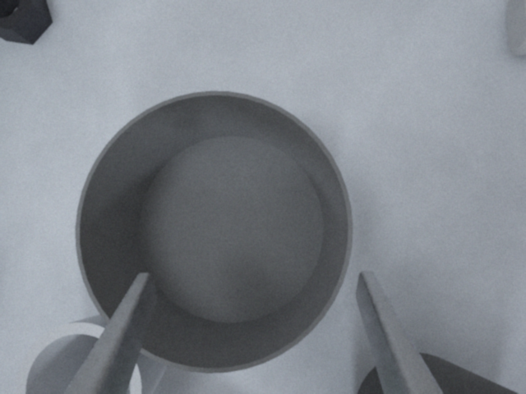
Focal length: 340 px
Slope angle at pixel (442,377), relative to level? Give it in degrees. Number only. 81
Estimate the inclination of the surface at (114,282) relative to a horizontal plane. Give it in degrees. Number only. 84
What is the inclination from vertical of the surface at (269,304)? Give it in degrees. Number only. 90
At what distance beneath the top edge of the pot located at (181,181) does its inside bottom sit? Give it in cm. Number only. 5
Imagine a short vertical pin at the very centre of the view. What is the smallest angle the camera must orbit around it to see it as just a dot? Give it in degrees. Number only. 7
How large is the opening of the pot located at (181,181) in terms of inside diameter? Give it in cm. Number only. 11
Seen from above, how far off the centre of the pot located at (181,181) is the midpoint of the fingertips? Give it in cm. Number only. 3
